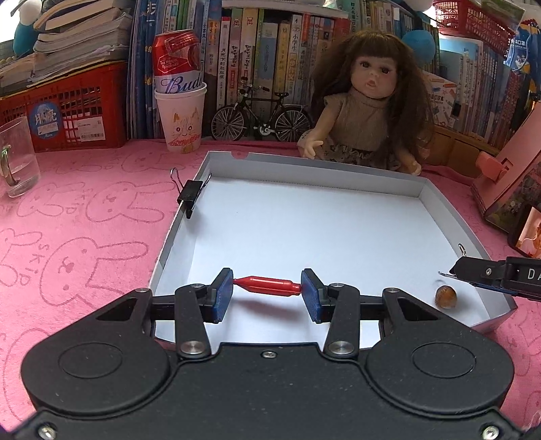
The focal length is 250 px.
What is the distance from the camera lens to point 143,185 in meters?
0.277

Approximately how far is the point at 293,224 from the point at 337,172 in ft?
0.330

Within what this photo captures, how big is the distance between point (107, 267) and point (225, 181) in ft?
0.538

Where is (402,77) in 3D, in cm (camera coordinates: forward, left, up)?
(26.7, -17.9, 18.1)

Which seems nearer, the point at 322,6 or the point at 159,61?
the point at 159,61

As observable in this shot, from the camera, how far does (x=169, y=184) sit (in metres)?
0.284

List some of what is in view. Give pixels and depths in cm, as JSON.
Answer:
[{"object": "shallow white box", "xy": [314, 169], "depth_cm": 29.6}, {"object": "red crate", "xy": [64, 115], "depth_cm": 32.1}, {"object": "paper cup", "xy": [182, 121], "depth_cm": 32.0}, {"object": "doll", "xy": [369, 105], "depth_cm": 30.7}, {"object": "small red cylinder", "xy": [269, 286], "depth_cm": 14.7}, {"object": "toy bicycle", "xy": [260, 120], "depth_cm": 40.2}]

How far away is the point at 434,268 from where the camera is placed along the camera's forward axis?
21.2 centimetres

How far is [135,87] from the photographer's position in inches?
13.21

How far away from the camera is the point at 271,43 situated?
0.353 m

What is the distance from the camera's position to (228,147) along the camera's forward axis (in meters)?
0.378

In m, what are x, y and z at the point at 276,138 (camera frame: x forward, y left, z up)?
(0.406, -0.012, 0.123)

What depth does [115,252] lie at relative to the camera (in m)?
0.189

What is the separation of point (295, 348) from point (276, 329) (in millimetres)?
103

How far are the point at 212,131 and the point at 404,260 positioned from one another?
347 mm

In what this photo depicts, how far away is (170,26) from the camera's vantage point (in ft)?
0.948

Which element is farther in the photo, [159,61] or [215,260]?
[159,61]
